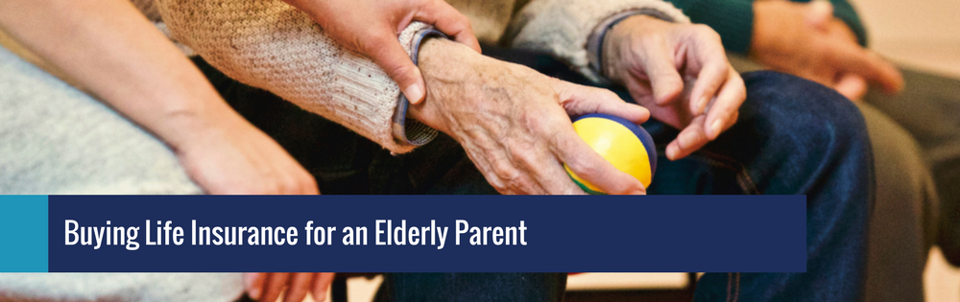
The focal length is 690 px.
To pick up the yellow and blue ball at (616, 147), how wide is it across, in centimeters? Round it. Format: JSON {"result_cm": 6}
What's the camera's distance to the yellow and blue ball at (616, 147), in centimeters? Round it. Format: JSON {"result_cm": 47}
